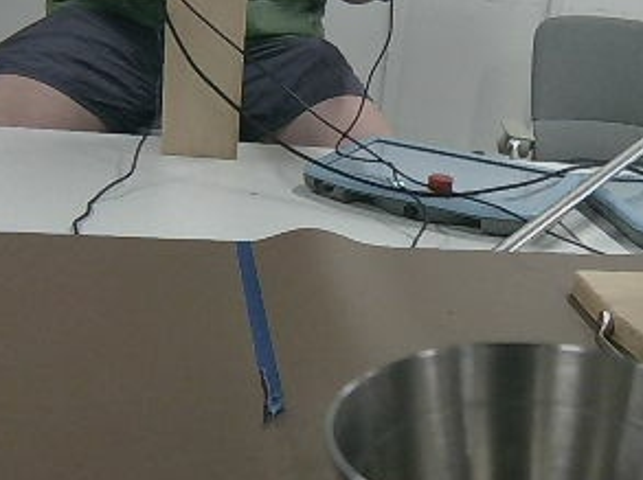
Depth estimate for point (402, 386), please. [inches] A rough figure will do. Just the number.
8
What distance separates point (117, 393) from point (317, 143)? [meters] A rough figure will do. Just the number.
1.02
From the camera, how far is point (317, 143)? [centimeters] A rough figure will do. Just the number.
150
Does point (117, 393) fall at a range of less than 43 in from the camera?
Yes
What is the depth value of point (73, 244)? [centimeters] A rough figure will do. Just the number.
69
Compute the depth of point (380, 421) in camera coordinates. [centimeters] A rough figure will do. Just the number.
19
